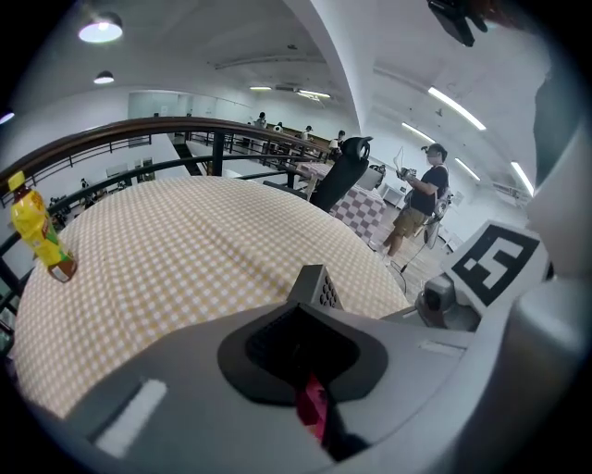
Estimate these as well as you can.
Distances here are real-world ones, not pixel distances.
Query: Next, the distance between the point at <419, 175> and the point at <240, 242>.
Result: 7.83 m
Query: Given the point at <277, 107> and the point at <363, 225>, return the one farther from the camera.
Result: the point at <277, 107>
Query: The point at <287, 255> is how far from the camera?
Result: 0.34 m
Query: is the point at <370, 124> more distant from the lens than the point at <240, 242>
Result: yes
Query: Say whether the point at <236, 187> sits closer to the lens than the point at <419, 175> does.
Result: yes
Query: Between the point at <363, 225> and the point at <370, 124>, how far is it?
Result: 6.41 m
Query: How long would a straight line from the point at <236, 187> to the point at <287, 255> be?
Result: 0.39 m
